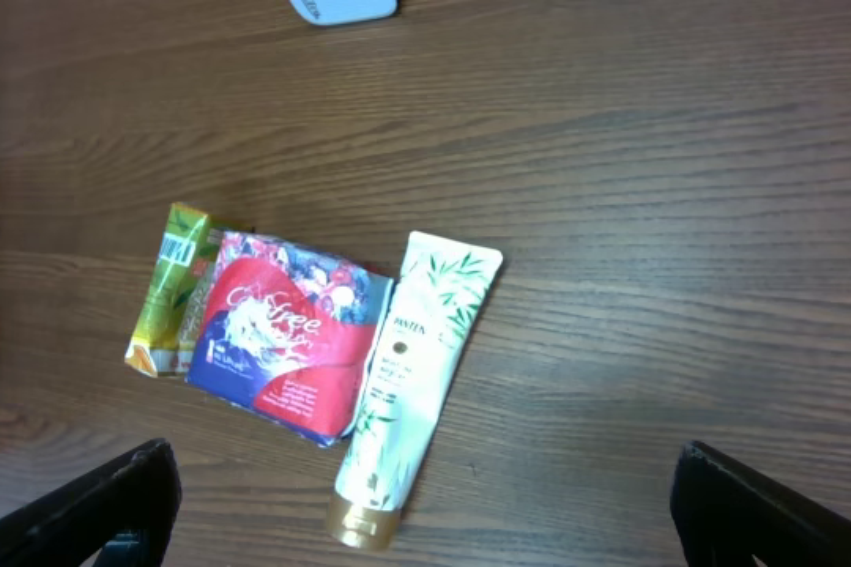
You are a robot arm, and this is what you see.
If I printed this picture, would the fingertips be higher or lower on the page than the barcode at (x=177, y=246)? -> lower
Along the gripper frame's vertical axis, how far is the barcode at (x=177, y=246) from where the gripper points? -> down 64 millimetres
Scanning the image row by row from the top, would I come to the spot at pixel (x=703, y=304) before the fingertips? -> yep
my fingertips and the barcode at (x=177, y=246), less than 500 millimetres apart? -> yep
